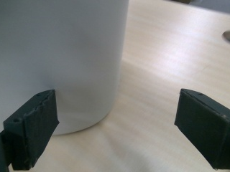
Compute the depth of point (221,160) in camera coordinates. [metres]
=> 0.070 metres
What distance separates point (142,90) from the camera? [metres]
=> 0.197 metres
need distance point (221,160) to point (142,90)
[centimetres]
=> 13.0 centimetres
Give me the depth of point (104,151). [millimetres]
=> 149 millimetres
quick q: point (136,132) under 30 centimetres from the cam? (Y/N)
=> Y
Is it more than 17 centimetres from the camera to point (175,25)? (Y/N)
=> Y
